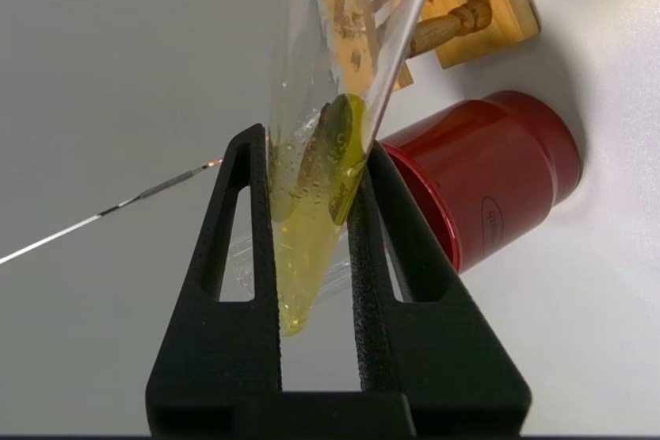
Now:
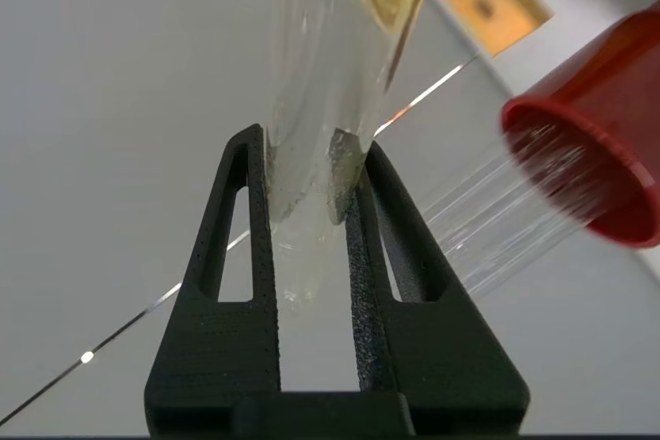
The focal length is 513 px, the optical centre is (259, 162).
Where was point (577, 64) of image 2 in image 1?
[422, 128]
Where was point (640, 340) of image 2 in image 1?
hidden
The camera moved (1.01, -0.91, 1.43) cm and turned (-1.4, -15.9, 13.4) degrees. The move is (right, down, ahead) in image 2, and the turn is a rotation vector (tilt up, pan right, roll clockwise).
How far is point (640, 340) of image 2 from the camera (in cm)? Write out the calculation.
In image 1: hidden, so can't triangulate
Depth ≈ 40.7 cm
